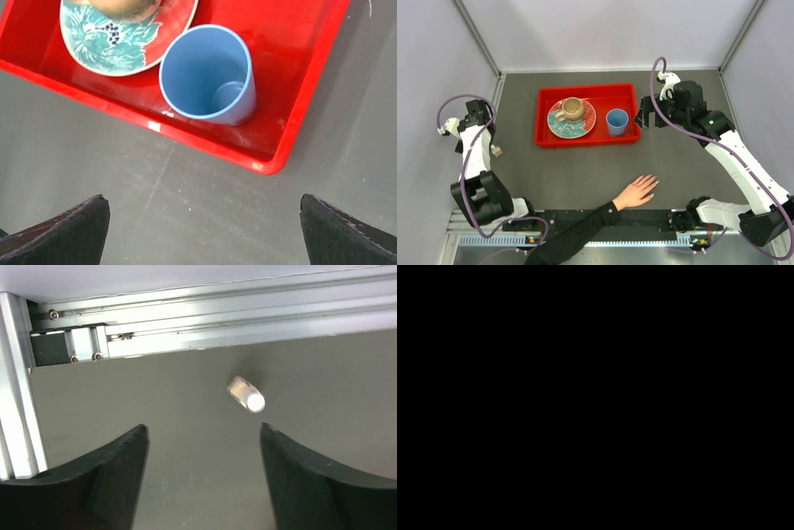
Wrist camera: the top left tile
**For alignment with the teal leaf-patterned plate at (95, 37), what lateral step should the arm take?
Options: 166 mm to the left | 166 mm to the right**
166 mm to the left

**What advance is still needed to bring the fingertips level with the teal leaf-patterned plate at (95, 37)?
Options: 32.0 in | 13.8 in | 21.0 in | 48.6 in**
13.8 in

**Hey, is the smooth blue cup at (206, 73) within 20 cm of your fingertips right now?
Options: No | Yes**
No

